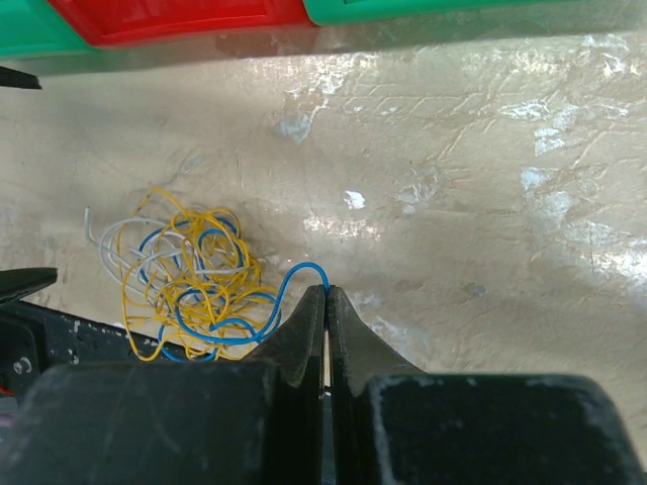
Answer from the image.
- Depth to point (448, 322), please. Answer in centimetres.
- 19.0 cm
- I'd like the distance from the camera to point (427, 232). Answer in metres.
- 0.183 m
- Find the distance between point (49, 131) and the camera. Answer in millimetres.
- 264 mm
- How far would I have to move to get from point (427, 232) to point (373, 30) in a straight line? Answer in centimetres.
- 9.2 cm
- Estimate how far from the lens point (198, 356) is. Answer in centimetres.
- 25.6 cm
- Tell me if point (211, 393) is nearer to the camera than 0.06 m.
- yes
